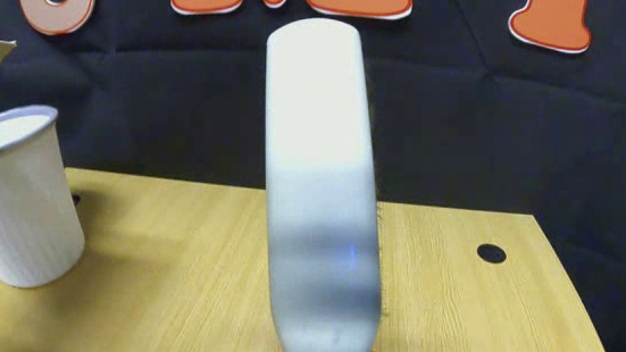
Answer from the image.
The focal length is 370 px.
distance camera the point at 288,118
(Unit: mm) 120 mm or so.
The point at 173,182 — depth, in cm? Maybe 60.9 cm.
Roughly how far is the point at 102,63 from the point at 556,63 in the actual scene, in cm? That's roughly 65.7 cm.
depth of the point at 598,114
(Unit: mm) It's roughly 436 mm from the lens.
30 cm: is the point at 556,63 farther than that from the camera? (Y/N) Y
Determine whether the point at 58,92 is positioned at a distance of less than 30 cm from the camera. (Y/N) N
